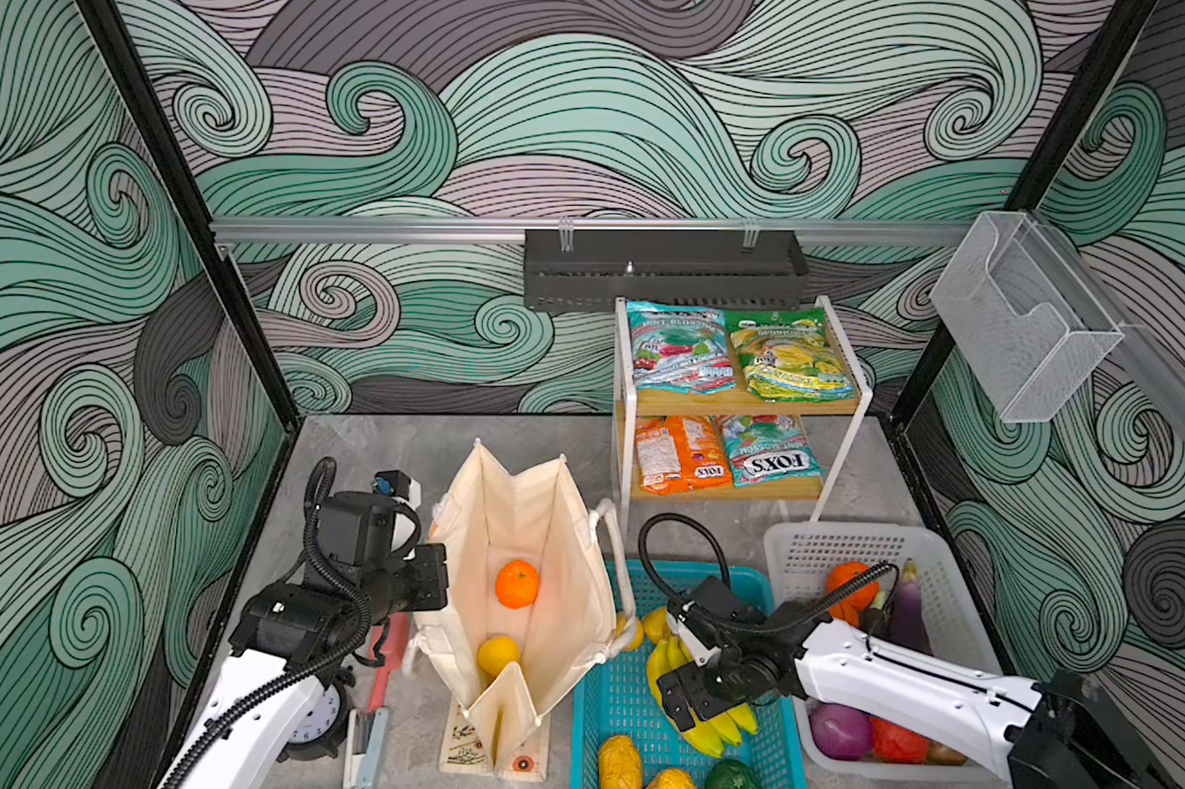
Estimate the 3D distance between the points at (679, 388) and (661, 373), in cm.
2.8
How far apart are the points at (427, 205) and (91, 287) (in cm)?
44.1
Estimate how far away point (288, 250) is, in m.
1.013
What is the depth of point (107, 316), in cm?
78.9
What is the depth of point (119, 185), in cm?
80.5
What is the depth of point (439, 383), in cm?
123.4
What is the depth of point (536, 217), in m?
0.969
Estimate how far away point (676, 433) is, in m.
0.946
